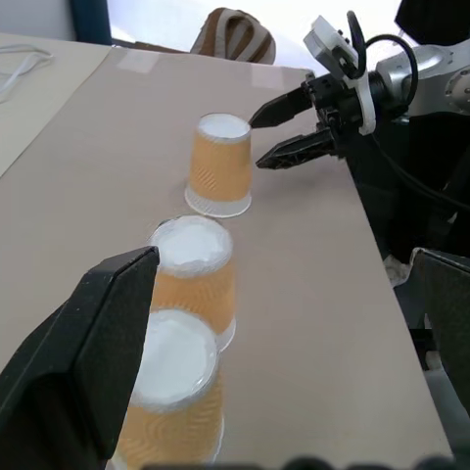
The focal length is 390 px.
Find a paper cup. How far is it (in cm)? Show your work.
Pixel: (218, 186)
Endpoints: (218, 114), (218, 216)
Span in the image = 216 - 114 = 102 px
Actual span ≈ 9.7 cm
Distance from the camera = focal length · actual span / span in the image = 390 · 9.7 / 102 = 37.1 cm
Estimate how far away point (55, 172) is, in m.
0.405
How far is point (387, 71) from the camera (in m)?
0.363
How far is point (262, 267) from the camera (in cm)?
34.4
